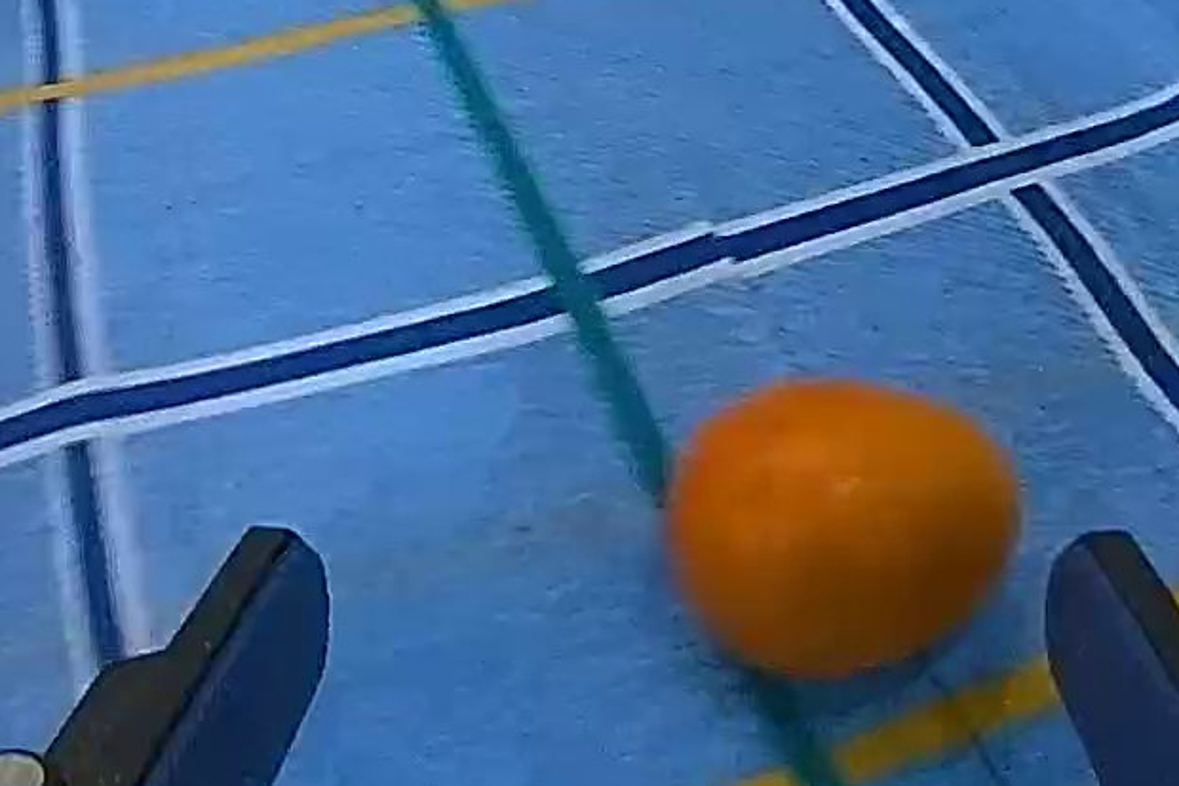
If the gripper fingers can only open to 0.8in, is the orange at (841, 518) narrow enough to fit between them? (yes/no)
No.
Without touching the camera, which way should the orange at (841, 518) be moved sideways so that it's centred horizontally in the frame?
Left.
